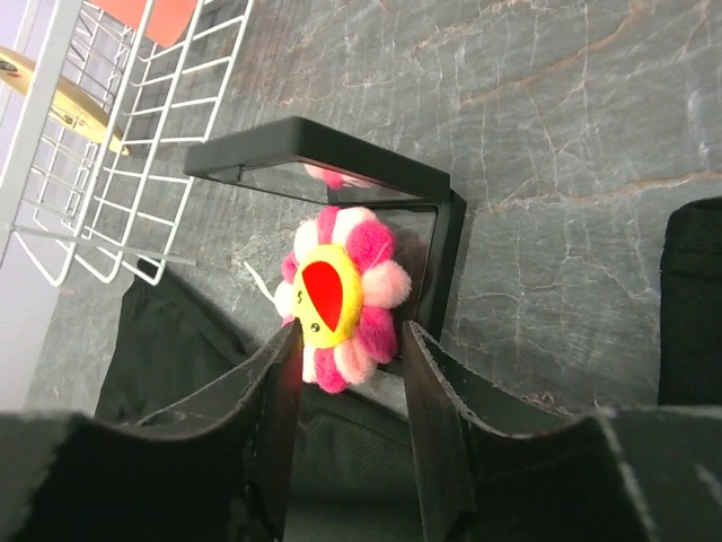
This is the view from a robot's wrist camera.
From where this photo was taken, how far away is the spot @ (339, 296)? In cm, please. Roughly is fine.
Answer: 16 centimetres.
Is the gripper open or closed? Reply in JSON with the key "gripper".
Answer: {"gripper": "open"}
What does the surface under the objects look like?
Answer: Grey, marble-like with pale veins
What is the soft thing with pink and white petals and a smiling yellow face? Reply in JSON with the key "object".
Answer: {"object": "plush flower"}
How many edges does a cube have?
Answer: 12 edges
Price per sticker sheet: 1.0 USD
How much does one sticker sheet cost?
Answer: 1.0 USD
